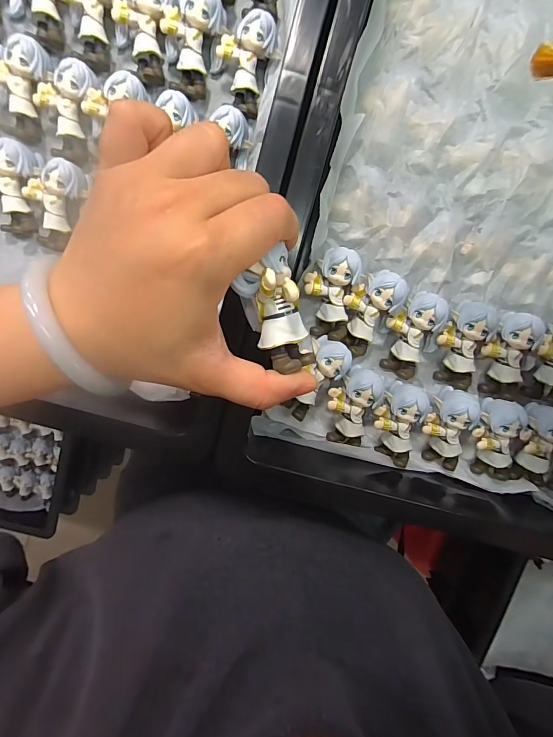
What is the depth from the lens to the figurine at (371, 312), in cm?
27.3
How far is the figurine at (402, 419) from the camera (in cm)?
28.7
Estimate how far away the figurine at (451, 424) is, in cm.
28.7
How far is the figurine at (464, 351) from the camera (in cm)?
28.2
